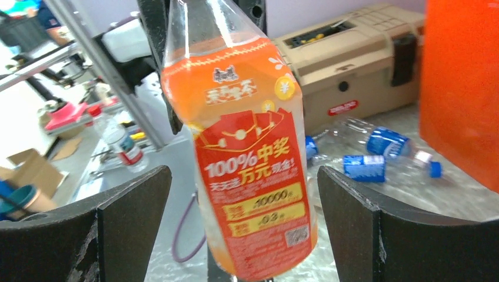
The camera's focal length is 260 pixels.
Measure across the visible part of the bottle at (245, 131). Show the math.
Real size ≈ 5.2 cm
Edge pixels: (194, 146), (302, 115)
Size in pixels = √((302 − 194)² + (146 − 115)²) = 112 px
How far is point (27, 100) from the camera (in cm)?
293.5
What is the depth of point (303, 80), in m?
0.546
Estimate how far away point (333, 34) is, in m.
0.600
